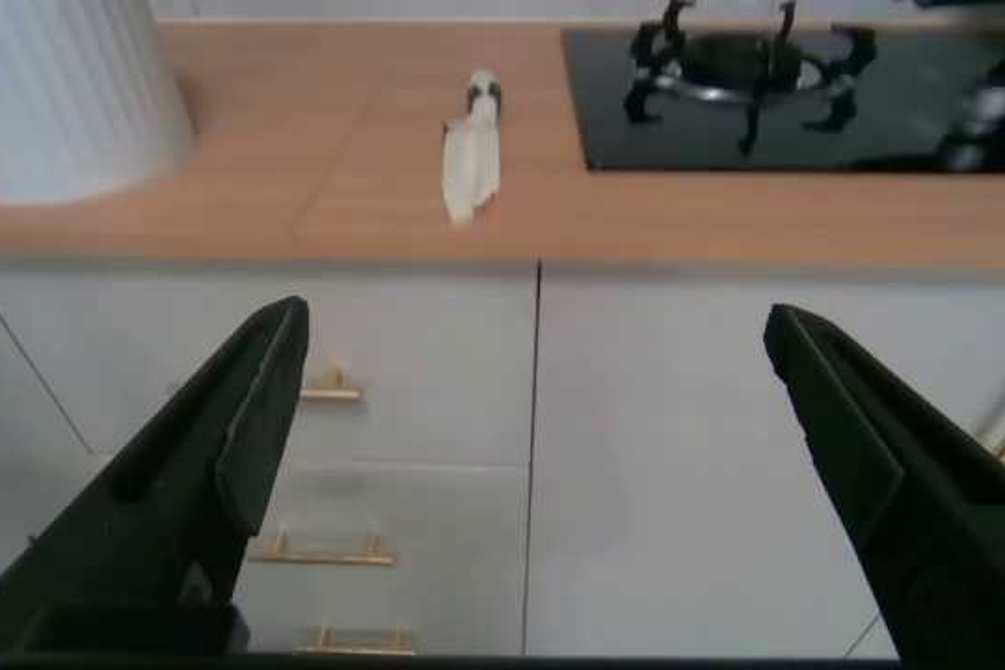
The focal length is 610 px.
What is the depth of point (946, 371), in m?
0.419
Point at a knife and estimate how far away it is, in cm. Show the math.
Pixel: (469, 151)
Edge pixels: (441, 146), (499, 147)
Size in pixels = sqrt((499 - 441)**2 + (147 - 146)**2) = 58 px
Real size ~ 4.1 cm
Depth = focal length * real size / size in pixels = 610 * 4.1 / 58 = 43.1 cm
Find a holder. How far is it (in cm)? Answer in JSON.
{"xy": [43, 93], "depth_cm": 35.3}
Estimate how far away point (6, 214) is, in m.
0.371
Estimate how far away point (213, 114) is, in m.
0.514
